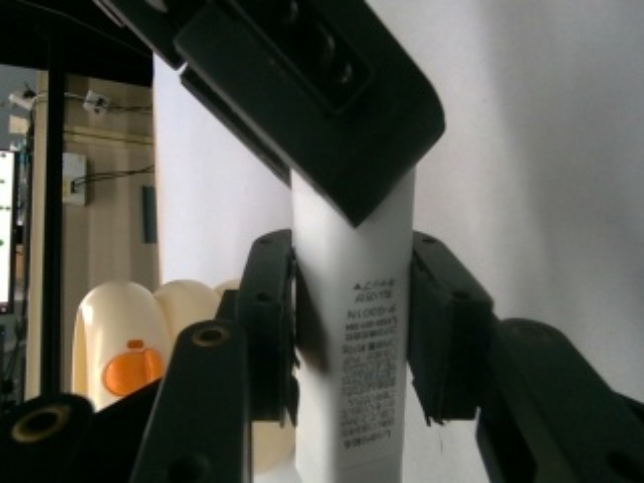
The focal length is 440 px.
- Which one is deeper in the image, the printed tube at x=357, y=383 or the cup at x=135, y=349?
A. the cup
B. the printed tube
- A.
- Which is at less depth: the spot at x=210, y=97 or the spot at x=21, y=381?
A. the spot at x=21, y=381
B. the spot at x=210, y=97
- B.
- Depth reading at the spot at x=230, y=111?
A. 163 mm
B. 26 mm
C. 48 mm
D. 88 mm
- D.
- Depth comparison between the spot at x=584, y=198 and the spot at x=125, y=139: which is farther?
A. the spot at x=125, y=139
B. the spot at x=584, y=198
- A.
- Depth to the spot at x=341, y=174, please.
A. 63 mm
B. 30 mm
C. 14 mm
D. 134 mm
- A.
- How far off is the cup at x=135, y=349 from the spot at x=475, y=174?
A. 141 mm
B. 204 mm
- A.
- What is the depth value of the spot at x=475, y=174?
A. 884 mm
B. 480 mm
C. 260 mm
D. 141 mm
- D.
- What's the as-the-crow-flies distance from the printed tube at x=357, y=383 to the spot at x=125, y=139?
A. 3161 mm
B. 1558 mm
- B.
